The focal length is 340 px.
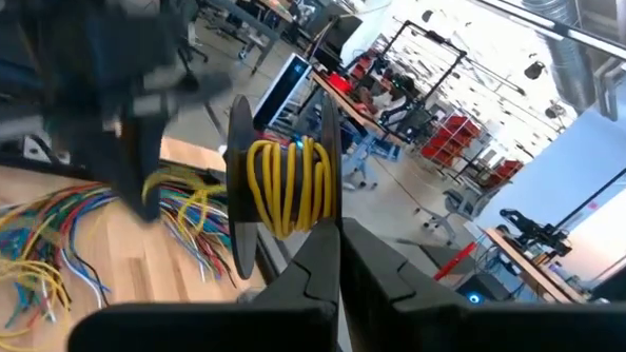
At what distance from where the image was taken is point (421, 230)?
410.9 cm

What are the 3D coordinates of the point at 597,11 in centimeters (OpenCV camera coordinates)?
(271.8, -157.9, 331.6)

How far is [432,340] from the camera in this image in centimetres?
4.3

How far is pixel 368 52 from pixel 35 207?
3899mm

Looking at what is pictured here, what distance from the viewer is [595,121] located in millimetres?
3867

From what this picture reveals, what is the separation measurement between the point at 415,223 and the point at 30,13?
167.45 inches

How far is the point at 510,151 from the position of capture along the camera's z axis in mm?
4513

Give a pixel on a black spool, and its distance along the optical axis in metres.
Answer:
(282, 188), 0.122 metres

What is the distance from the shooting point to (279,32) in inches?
172.31

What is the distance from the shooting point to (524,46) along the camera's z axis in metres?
4.321

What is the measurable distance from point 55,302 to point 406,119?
132.03 inches

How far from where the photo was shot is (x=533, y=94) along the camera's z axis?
4.417 metres

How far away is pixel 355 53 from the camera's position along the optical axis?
12.907 ft

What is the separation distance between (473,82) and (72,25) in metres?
5.111

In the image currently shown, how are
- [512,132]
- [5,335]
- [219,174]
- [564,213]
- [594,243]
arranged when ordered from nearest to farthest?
[5,335], [219,174], [594,243], [564,213], [512,132]

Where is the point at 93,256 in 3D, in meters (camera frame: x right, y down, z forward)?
(-0.258, 0.095, 0.390)

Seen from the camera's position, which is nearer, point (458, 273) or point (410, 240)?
point (458, 273)

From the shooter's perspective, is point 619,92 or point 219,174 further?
point 619,92
